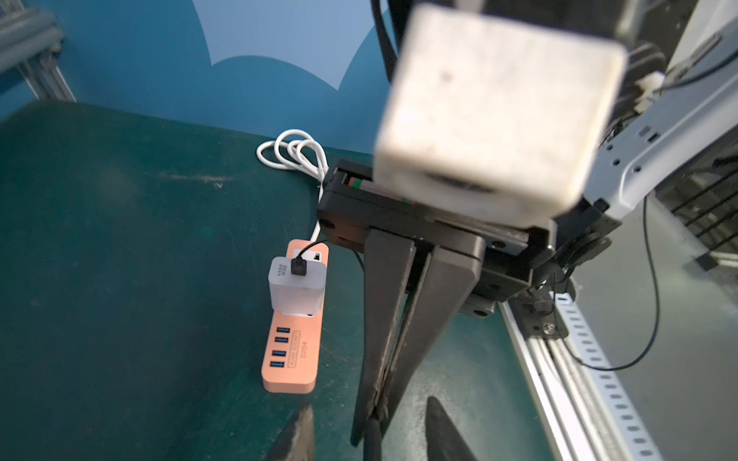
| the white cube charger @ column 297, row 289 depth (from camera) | 23.9 cm |
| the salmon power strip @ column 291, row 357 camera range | 24.1 cm |
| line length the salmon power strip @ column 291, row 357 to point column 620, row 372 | 43.0 cm |
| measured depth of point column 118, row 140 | 39.9 cm |
